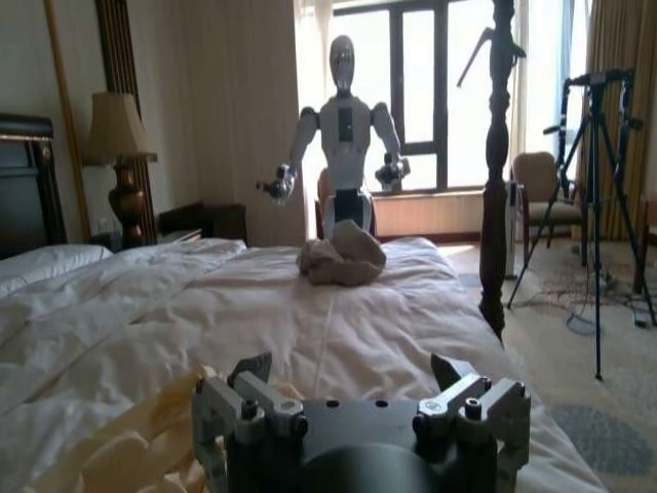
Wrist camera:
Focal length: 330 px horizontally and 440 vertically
Prompt: From this vantage point, how far off is the surface at (196,103)?
Response: 11.6 feet

Prompt: What is the distance between the camera and the surface at (240,305)?
Response: 3.5 feet

Prompt: Tell me if the surface at (576,279) is beyond 17 feet from the camera.
Response: No

Prompt: How far away from the viewer does the surface at (253,63) sit?
Response: 11.4 feet

Prompt: What depth does the camera see the surface at (193,292) at?
Response: 4.0 feet

Prompt: As seen in the photo, which lies farther from the camera: the surface at (181,244) or the surface at (376,255)?
Response: The surface at (181,244)

